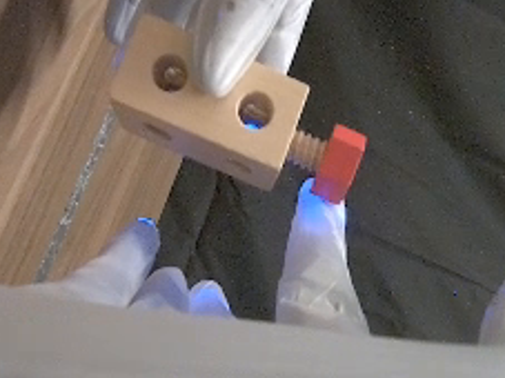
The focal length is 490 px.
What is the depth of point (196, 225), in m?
0.622
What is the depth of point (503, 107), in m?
0.729
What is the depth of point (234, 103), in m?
0.163
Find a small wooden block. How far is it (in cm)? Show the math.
Location: (185, 118)
Opposite edges: (121, 65), (290, 139)
Span in pixels = √((290 − 121)² + (139 − 65)²) = 184 px
Actual span ≈ 6.0 cm
Distance = focal length × actual span / span in pixels = 490 × 6.0 / 184 = 16.0 cm
